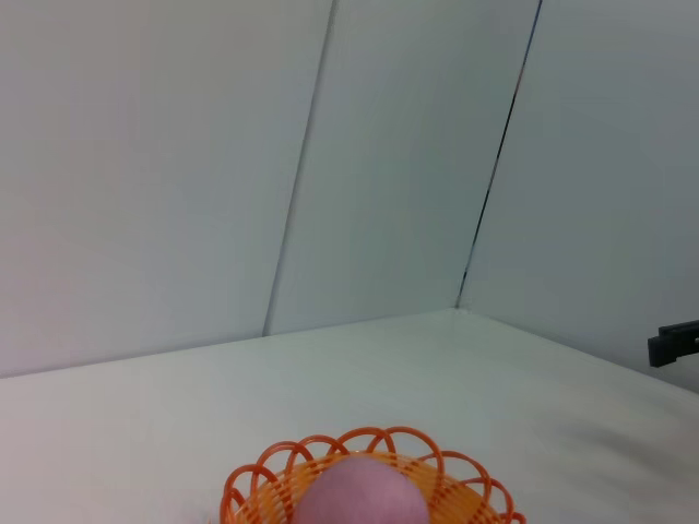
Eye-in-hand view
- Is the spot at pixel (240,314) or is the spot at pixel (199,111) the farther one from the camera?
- My answer is the spot at pixel (240,314).
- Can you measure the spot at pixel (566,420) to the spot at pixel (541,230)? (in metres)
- 0.363 m or so.
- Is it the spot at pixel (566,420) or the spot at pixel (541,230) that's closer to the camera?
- The spot at pixel (566,420) is closer to the camera.
